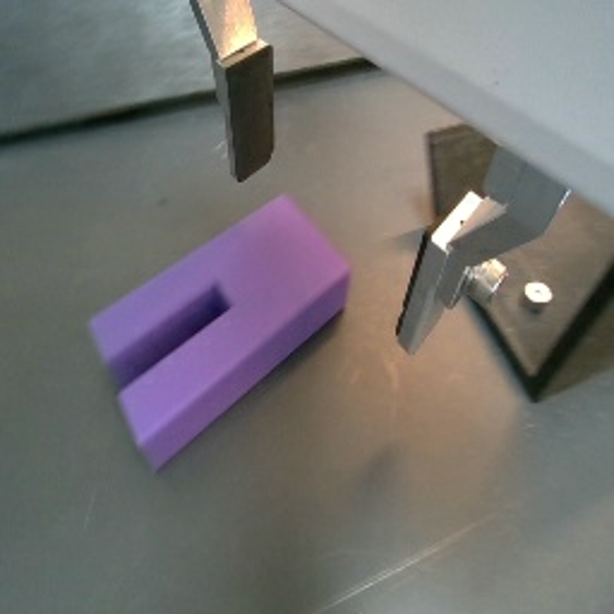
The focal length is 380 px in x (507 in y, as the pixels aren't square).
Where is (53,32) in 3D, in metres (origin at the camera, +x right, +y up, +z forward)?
(-0.159, 0.135, 0.241)

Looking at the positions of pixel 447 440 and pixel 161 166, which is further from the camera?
pixel 161 166

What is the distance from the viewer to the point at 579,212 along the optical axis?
0.209m

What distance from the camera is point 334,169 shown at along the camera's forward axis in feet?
0.778

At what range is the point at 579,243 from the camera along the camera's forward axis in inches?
7.75

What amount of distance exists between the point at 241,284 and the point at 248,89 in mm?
60

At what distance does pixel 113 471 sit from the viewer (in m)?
0.143

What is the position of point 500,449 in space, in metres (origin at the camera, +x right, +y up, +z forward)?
(0.080, -0.042, 0.149)

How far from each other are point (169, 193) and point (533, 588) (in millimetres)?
222

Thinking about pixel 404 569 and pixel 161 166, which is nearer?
pixel 404 569

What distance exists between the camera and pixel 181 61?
259 millimetres

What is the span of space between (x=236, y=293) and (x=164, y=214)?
0.082m

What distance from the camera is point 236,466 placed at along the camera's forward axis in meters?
0.145

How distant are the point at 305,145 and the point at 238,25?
0.111 metres

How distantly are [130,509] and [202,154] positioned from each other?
168mm

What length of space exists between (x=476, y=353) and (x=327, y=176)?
118 millimetres

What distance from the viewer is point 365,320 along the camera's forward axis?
0.589 ft

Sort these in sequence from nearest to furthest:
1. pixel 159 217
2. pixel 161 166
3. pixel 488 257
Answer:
pixel 488 257 → pixel 159 217 → pixel 161 166

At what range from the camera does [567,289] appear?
18.1cm

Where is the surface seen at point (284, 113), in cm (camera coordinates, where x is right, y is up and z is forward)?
(-1.1, 10.5, 26.8)

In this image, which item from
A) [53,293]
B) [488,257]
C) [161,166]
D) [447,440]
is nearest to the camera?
[488,257]

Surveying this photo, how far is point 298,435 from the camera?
0.496 feet

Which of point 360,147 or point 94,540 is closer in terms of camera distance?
point 94,540
